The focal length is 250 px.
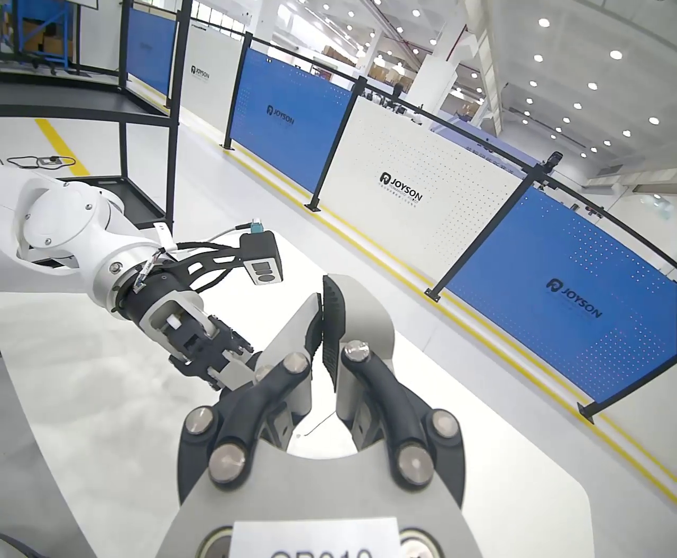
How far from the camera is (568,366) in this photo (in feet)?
4.928

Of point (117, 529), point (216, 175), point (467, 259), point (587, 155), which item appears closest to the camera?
point (117, 529)

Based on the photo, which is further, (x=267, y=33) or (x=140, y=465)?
(x=267, y=33)

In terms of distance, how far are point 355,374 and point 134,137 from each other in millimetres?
2305

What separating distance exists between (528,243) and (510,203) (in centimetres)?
25.1

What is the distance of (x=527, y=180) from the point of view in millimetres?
1310

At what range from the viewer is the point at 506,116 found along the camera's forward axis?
517.9 centimetres

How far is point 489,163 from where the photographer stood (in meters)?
1.363

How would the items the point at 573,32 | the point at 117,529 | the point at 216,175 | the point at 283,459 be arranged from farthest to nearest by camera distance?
the point at 573,32, the point at 216,175, the point at 117,529, the point at 283,459

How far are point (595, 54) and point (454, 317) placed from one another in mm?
4727

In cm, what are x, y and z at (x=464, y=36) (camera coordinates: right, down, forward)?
(218.9, -382.8, 398.1)

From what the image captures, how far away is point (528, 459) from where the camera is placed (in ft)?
1.547

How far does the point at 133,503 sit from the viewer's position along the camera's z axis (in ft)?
0.770

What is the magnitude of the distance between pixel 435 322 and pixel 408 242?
625 millimetres

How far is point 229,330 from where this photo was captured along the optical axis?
21.5cm

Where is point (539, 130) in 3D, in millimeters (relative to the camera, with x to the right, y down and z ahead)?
(4240, -2866, 5012)

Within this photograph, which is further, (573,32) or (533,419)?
(573,32)

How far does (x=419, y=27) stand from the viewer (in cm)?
448.4

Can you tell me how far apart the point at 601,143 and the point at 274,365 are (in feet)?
24.014

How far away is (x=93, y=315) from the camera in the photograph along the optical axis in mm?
351

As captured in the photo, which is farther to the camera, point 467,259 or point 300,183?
point 300,183

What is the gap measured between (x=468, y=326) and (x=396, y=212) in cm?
105.8

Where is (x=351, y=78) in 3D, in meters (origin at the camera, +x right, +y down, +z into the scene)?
(0.132, -1.198, 1.585)
